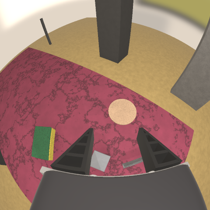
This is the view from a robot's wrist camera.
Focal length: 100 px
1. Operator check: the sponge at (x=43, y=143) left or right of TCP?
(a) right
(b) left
b
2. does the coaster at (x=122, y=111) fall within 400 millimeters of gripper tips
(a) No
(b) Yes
b
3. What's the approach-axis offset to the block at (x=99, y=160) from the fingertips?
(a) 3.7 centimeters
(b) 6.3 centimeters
b
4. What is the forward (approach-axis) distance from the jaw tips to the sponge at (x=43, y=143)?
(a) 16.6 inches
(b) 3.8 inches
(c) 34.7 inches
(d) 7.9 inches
b
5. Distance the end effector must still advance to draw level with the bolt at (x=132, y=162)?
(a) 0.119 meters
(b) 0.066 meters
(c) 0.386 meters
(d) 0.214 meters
b
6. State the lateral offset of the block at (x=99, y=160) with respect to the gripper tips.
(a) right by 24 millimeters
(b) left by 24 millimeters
b
